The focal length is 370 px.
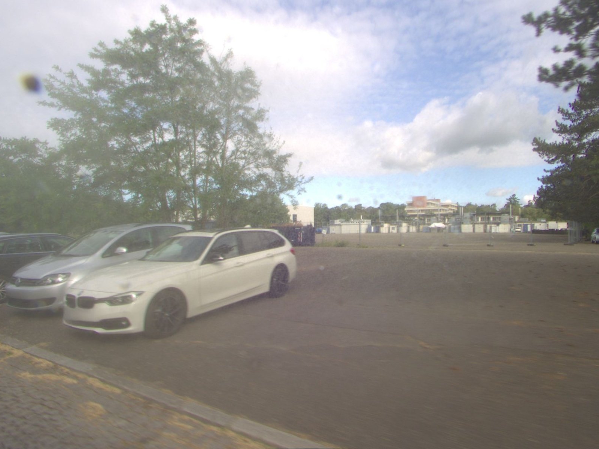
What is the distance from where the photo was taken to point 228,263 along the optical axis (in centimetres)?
636

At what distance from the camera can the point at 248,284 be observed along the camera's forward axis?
6743 millimetres

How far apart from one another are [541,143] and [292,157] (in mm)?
33714

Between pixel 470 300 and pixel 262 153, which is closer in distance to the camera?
pixel 470 300

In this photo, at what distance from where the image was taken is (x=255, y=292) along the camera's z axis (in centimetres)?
698

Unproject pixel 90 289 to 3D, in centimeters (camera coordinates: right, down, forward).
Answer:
(-285, 86, 508)

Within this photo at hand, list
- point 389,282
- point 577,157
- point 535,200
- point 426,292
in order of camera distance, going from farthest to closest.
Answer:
point 535,200 → point 577,157 → point 389,282 → point 426,292

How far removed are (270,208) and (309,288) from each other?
43.2 feet

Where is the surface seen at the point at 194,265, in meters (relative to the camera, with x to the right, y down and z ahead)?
(-1.65, 0.62, 5.81)

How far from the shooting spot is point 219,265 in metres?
6.18

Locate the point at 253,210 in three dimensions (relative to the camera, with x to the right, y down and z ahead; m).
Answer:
(-2.44, -0.74, 19.70)

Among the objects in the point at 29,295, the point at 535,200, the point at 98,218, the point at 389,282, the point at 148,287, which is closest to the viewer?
the point at 148,287

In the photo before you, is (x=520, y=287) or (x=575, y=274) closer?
(x=520, y=287)

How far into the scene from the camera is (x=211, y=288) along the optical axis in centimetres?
599

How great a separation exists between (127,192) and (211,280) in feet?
37.6

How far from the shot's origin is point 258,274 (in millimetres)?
6973

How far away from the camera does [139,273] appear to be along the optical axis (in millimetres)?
5309

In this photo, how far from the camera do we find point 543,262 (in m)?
11.8

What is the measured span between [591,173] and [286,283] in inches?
1407

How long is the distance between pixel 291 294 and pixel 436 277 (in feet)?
13.0

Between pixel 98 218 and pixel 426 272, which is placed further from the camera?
pixel 98 218

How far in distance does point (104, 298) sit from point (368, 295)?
4778 millimetres

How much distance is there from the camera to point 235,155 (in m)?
21.7
